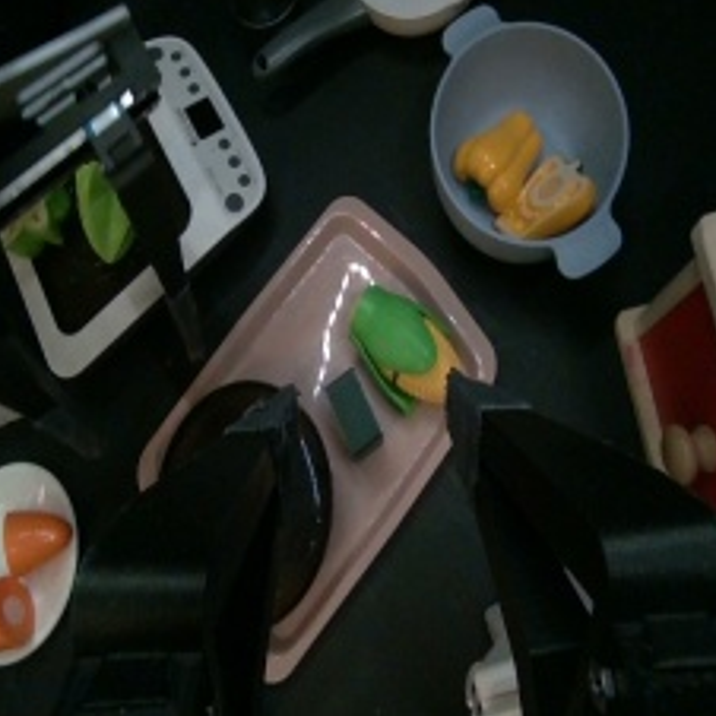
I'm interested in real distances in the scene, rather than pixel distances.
| pixel column 546, row 384 → pixel column 280, row 296 length | 0.19 m |
| the pot lid at column 305, row 498 → pixel column 207, row 537 length | 0.23 m |
| pixel column 324, row 451 → pixel column 679, row 426 length | 0.20 m |
